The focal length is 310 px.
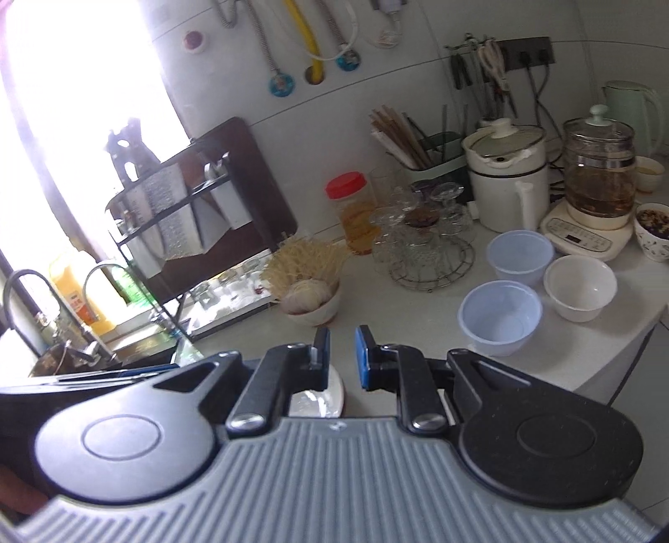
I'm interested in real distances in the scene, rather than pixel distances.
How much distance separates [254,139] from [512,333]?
0.625m

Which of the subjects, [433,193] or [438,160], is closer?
[433,193]

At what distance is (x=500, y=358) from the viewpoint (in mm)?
364

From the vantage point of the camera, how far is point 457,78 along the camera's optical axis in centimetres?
58.8

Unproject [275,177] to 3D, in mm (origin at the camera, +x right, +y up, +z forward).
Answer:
(-147, 181, 688)

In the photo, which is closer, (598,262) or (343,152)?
(598,262)

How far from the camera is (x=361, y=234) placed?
0.695m

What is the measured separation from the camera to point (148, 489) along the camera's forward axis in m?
0.031

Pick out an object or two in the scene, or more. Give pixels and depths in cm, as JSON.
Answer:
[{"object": "plastic bowls", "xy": [500, 317], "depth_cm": 41.7}, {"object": "plate", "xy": [317, 401], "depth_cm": 40.2}, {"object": "white bowl", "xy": [582, 286], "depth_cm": 37.5}]

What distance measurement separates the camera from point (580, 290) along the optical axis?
37.5 centimetres

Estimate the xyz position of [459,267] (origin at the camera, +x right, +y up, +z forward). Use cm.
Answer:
(22.1, -2.1, 53.9)

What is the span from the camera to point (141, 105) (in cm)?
59.1

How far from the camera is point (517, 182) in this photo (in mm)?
480

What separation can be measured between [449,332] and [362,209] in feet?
1.112

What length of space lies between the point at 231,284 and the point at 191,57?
53.6cm

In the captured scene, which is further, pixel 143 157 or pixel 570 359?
pixel 143 157

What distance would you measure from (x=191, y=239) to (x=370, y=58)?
1.803 feet

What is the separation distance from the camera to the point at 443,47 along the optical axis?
596 millimetres
